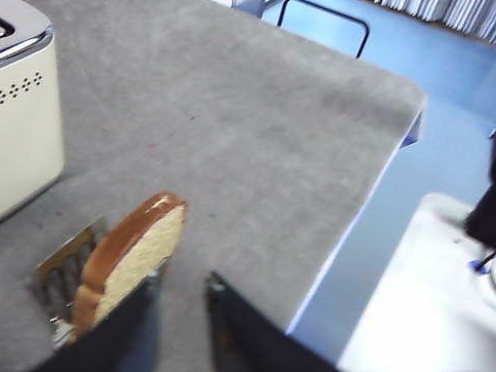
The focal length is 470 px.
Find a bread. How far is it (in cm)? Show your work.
Location: (146, 238)
Edge pixels: (74, 305), (185, 201)
Size in the image = sqrt((185 - 74)^2 + (305 - 201)^2) = 152 px
Actual size ≈ 10.5 cm
Distance = focal length * actual size / size in the image = 470 * 10.5 / 152 = 32.5 cm
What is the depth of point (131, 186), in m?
0.54
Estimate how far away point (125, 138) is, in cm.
59.6
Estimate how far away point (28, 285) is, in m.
0.42
